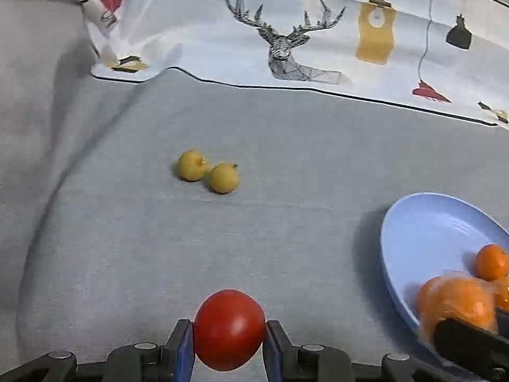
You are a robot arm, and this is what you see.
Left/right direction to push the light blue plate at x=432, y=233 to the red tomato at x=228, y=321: left.
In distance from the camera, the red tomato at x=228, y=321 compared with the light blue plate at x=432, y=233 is closer.
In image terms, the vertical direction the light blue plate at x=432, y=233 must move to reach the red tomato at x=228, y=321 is down.
